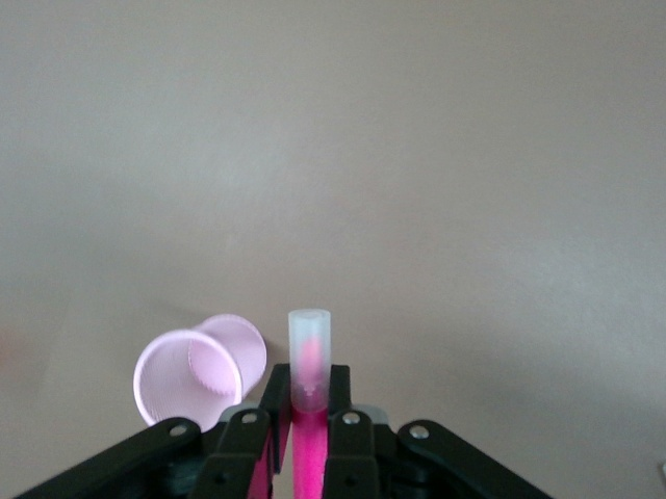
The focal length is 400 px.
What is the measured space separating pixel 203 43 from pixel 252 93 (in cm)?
7.4

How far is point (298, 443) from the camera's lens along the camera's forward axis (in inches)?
6.16

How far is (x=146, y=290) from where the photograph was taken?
42.2cm

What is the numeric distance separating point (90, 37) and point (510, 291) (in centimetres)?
50.6

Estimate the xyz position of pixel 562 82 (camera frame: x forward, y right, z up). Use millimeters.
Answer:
(390, 221, 167)

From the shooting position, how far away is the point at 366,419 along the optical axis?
0.12m

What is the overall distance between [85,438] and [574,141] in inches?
23.24

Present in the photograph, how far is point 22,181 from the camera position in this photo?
428mm

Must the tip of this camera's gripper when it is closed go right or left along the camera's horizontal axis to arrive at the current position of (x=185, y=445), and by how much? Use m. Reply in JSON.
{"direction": "left", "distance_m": 0.029}

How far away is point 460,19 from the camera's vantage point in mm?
395

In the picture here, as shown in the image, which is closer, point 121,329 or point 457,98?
point 457,98

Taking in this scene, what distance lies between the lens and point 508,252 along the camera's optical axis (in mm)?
398

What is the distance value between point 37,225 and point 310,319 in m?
0.42

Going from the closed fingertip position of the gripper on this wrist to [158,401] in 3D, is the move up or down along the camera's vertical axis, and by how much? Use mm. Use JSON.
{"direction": "down", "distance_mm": 65}

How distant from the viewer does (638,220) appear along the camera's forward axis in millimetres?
389

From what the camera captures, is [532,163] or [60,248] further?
[60,248]

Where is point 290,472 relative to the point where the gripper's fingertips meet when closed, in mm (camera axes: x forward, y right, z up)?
(251, -36, -164)

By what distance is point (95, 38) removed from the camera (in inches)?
16.51

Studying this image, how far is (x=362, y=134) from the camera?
40.4 centimetres

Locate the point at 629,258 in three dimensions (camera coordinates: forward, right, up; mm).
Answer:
(390, 286, -4)

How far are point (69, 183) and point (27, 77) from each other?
0.12 m

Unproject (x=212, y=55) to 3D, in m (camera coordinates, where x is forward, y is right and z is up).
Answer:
(0.412, -0.126, 0.204)

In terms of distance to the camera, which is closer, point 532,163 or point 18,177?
point 532,163

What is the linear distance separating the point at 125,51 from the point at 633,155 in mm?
522

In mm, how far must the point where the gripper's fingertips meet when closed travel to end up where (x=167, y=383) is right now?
252
